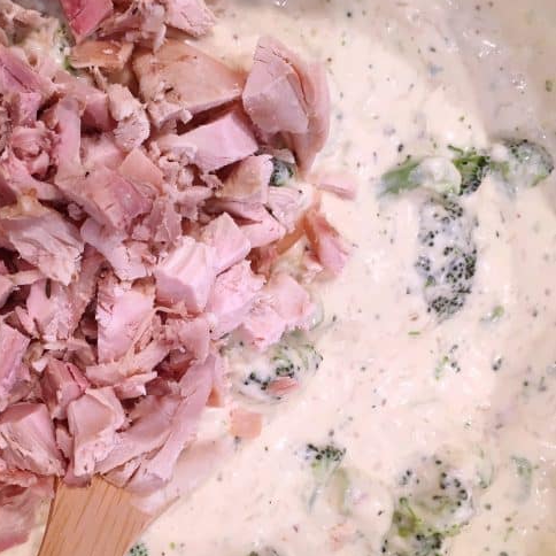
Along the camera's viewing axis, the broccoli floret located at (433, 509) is 36 centimeters out.
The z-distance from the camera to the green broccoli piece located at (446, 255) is 34 centimeters.
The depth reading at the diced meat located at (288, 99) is 30 centimeters.
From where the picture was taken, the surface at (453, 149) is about 34 centimeters away.
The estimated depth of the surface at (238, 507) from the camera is 34 centimeters.
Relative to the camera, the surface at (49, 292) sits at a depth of 30 centimeters.
